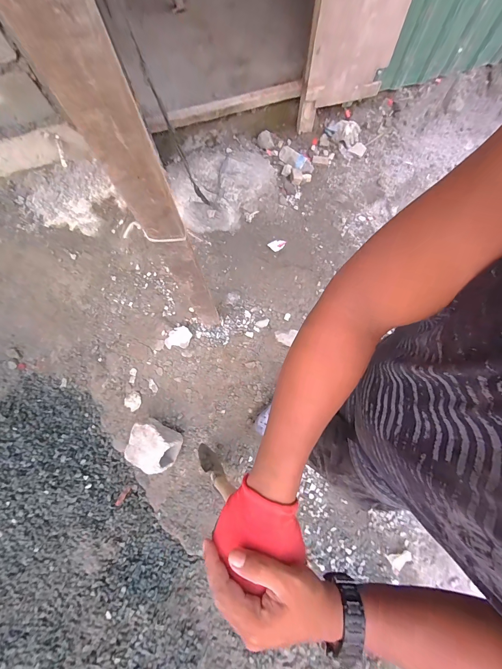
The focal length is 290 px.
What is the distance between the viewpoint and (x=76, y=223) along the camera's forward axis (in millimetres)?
1469

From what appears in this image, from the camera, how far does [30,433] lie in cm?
132.6

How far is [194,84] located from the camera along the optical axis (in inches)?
54.43

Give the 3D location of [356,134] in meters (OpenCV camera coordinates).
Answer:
(0.567, -1.078, 1.559)

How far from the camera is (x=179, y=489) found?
1282mm

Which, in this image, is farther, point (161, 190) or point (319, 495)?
point (319, 495)

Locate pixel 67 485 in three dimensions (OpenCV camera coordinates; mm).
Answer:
(-810, 666, 1277)

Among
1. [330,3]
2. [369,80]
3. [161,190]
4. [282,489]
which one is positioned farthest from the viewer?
[369,80]

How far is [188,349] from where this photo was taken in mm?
1322

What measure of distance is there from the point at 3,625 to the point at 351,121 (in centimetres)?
277.2

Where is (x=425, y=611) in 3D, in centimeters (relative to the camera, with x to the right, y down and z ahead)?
(18.8, 29.9, 31.3)

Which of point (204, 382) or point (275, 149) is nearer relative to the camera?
point (204, 382)

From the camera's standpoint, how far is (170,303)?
1.42 m

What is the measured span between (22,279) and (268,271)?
1.26m

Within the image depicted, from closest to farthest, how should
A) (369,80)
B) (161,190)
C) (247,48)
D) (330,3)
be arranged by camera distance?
(161,190)
(330,3)
(369,80)
(247,48)

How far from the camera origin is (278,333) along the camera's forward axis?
4.462 feet

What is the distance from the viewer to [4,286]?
4.889 ft

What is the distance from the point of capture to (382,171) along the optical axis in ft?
5.07

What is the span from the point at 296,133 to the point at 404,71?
22.36 inches

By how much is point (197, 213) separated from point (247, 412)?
1.04 m

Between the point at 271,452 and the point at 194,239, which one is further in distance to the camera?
the point at 194,239

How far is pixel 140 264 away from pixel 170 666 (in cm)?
172.5

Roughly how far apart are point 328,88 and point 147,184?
4.621 feet
